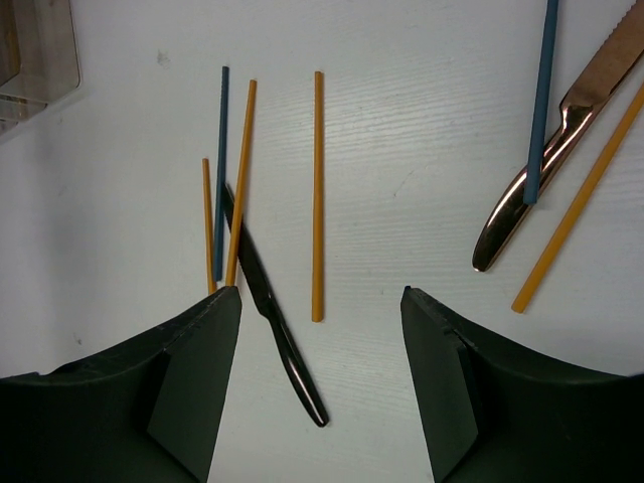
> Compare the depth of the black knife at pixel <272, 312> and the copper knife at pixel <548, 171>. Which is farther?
The black knife
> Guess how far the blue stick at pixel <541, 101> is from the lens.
21.4 cm
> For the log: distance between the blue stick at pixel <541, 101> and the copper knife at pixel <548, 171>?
3.9 cm
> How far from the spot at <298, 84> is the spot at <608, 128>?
20.2 cm
